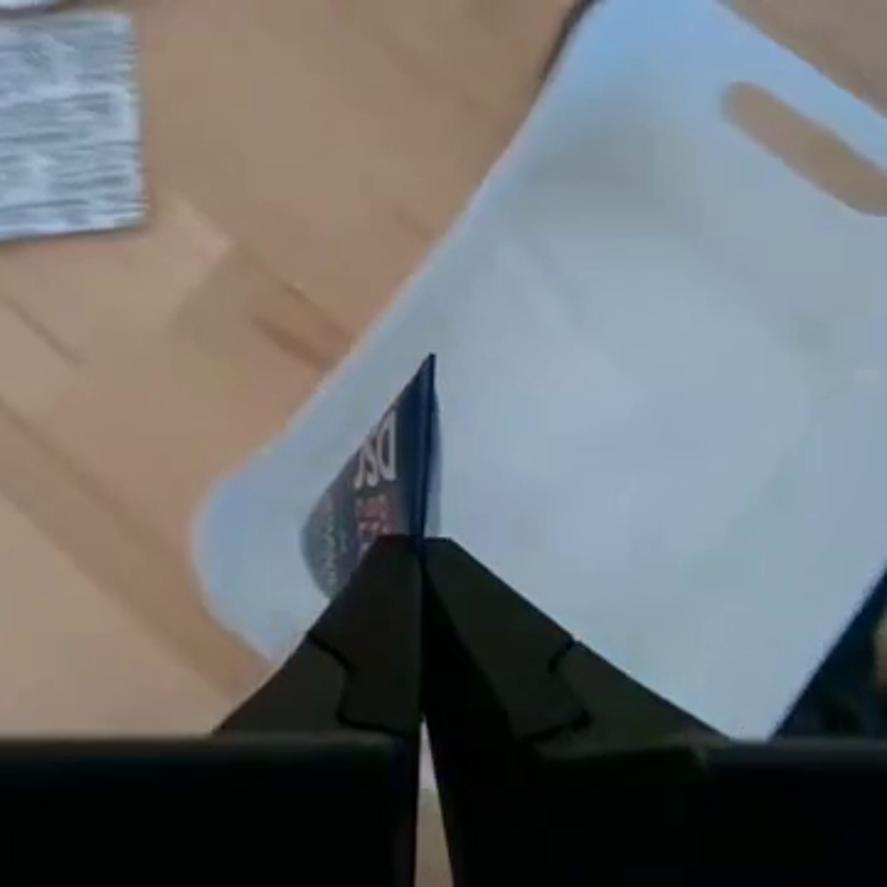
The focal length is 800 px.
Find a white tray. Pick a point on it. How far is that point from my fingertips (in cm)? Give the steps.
Where the fingertips would meet: pixel (424, 577), depth ~ 10.9 cm
White tray: pixel (745, 370), depth ~ 26.9 cm
Ahead = object depth - fingertip depth = 26.9 - 10.9 = 16.0 cm
Right of the fingertips ~ 12.4 cm
Down from the fingertips ~ -4.2 cm
Total distance = sqrt(ahead**2 + right**2 + down**2) = sqrt(16.0**2 + 12.4**2 + (-4.2)**2) = 20.7 cm
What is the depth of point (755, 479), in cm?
26.3
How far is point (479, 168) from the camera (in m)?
0.281
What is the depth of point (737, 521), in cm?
26.2
